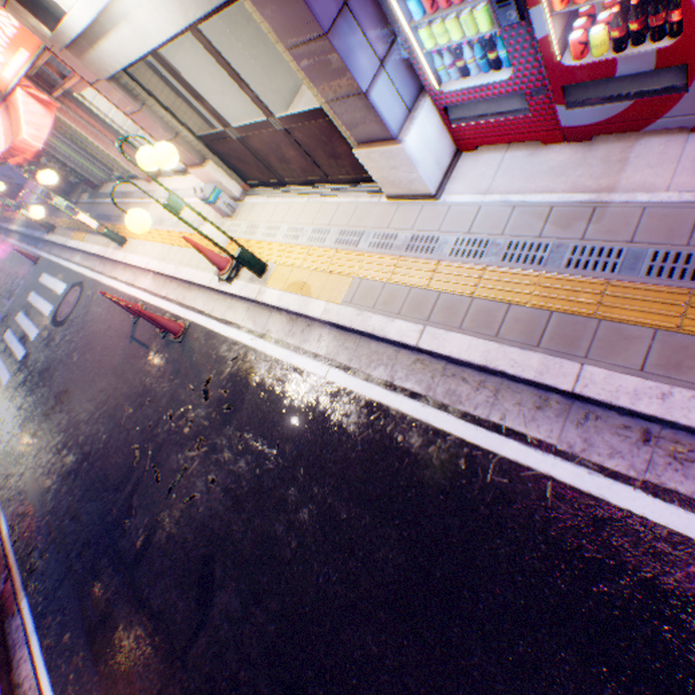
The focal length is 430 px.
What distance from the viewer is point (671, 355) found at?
3.03 m

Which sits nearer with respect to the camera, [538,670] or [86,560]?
[538,670]

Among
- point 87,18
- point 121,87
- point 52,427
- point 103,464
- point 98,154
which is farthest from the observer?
point 98,154

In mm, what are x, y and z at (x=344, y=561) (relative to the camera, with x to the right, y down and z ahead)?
(-43, 1914, 3940)

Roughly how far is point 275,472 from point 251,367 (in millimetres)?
1558

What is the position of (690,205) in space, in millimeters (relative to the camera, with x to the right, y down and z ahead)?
(2530, -1064, 3330)

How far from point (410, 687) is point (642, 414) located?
2.55m

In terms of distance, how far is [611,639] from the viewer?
281 centimetres

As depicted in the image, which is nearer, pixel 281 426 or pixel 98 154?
pixel 281 426

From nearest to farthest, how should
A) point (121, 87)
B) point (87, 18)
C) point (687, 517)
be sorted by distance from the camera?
point (687, 517) < point (87, 18) < point (121, 87)

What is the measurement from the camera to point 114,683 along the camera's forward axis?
4.87 metres

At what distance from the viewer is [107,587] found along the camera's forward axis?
5599 mm

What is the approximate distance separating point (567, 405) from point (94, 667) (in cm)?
610

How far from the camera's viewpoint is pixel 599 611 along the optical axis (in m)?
2.89

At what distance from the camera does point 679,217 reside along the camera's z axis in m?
3.34

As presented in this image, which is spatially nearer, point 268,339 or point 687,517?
point 687,517

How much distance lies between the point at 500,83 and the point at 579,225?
143 centimetres

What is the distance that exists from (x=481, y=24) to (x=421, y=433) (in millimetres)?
3485

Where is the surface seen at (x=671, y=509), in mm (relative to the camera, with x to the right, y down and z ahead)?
(2022, 1011, 2896)

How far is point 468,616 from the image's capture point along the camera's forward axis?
3.26 metres

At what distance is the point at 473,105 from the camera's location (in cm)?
419

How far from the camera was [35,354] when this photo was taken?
36.4ft

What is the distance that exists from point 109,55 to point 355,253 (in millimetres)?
3837
